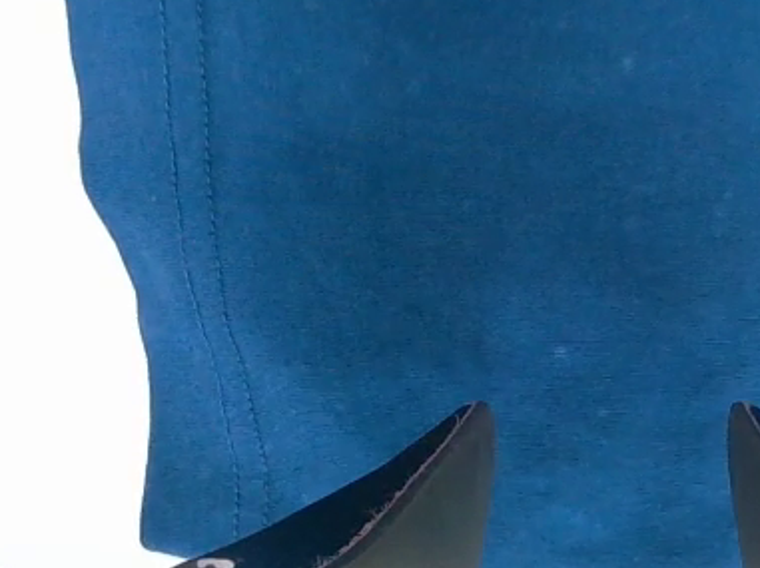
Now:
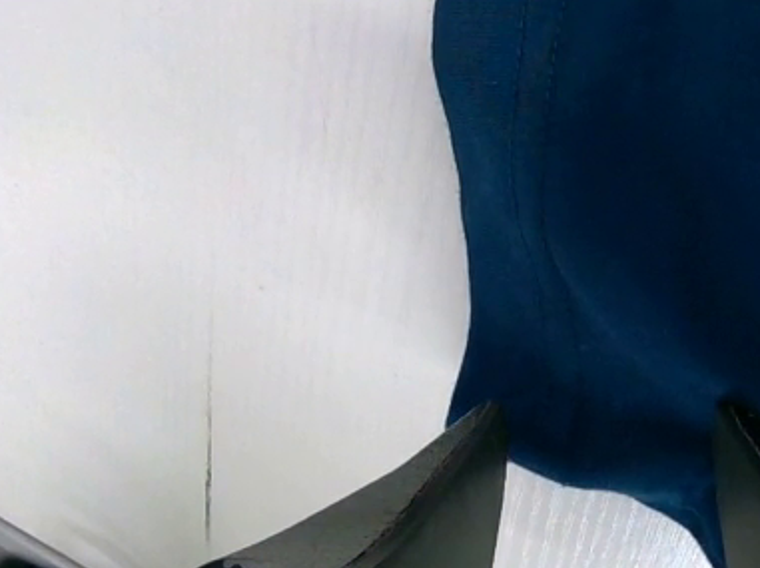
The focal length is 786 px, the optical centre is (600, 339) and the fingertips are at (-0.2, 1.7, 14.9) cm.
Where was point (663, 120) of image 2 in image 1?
[329, 210]
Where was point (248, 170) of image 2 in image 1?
out of view
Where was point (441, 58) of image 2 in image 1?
[95, 185]
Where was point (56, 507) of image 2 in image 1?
out of view
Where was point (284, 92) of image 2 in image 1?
out of view
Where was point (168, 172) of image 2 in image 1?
out of view
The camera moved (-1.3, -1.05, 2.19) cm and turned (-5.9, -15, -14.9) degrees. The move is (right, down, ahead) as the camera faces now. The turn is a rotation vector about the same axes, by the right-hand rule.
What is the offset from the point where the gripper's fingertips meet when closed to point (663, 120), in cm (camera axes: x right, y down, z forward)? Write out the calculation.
Match in image 1: (329, 210)
Lens distortion: small
Without the rotation = (329, 210) rotated by (5.9, 15, 14.9) degrees = (590, 96)
Disparity in x = 590 − 663 = -73 px
Pixels from centre = 590 − 600 = -10 px
Depth = (focal length × move right − pixels from centre × move ahead) / disparity = (786 × (-1.3) − (-10) × 2.19) / (-73) = (-1021.8 − (-21.9)) / (-73) = -999.9 / (-73) = 13.7 cm
Right of the camera = (x − centre x) × depth / focal length = (663 − 600) × 13.7 / 786 = 1.1 cm
Down from the camera = (y − centre y) × depth / focal length = (120 − 339) × 13.7 / 786 = -3.8 cm
From the fingertips = (right, down, depth) − fingertips = (1.1, -3.8, 13.7) − (-0.2, 1.7, 14.9) = (1.3, -5.5, -1.2) cm
Between the fingers? no
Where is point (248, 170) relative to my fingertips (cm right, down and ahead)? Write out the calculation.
Match in image 1: out of view, so can't triangulate
Estimated depth ≈ 17.4 cm
Right of the camera = (x − centre x) × depth / focal length = (248 − 600) × 17.4 / 786 = -7.8 cm
Down from the camera = (y − centre y) × depth / focal length = (170 − 339) × 17.4 / 786 = -3.7 cm
From the fingertips = (right, down, depth) − fingertips = (-7.8, -3.7, 17.4) − (-0.2, 1.7, 14.9) = (-7.6, -5.4, 2.5) cm
Between the fingers? no
